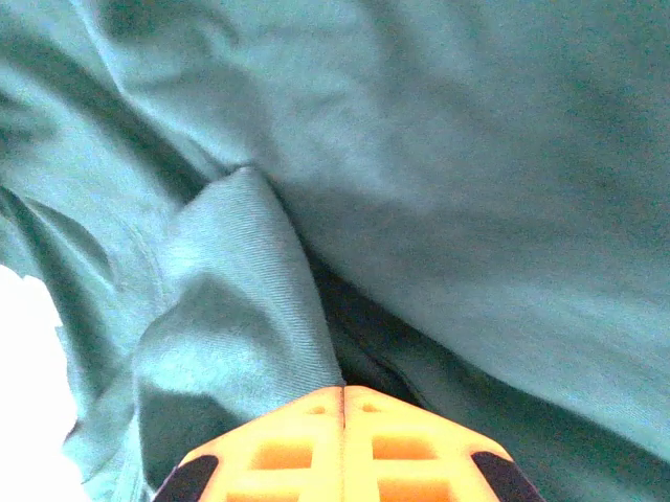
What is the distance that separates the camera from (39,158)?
0.614 ft

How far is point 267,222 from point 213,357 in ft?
0.147

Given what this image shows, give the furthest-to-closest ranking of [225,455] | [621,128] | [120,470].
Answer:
[120,470]
[621,128]
[225,455]

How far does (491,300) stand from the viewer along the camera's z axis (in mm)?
112

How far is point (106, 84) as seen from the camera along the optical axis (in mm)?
171

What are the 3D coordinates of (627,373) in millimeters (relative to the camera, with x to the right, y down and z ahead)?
(72, 31, 101)

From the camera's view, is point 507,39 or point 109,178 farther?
point 109,178

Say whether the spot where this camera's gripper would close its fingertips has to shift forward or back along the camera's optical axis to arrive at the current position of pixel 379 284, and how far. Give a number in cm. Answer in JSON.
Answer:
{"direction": "forward", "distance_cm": 3.3}

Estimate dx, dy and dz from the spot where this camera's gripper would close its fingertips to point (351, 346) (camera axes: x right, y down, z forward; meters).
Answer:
(0.003, -0.004, 0.041)

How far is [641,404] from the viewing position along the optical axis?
100mm

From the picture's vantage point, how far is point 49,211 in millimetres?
200

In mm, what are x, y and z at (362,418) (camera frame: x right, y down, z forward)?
(4, 31, 74)

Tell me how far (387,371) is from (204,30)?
12.8cm

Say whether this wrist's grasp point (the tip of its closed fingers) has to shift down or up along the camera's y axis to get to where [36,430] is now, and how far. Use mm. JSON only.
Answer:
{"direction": "down", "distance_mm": 80}

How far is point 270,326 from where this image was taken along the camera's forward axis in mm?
119

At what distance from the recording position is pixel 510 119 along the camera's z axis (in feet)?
0.339

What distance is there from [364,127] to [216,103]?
5.3 centimetres

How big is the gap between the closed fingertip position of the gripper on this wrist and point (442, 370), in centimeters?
4.6

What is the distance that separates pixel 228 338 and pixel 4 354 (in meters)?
0.228

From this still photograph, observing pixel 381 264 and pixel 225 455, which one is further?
pixel 381 264

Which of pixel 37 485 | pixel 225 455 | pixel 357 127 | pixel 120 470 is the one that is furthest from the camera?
pixel 37 485

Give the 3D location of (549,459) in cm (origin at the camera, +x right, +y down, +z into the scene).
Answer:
(6.0, 6.0, 11.6)

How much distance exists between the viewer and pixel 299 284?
119 mm

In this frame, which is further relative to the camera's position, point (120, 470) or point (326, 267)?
point (120, 470)

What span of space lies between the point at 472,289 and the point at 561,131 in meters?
0.046

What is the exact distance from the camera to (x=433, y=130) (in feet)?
0.368
